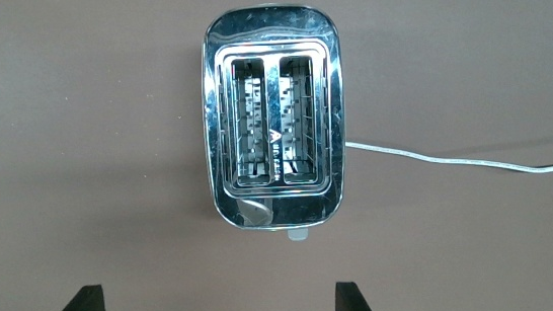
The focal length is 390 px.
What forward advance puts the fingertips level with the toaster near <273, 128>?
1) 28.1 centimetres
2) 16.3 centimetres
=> 1
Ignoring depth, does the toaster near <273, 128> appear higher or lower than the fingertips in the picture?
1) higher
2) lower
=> 1
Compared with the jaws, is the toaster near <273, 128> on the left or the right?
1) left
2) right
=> 2
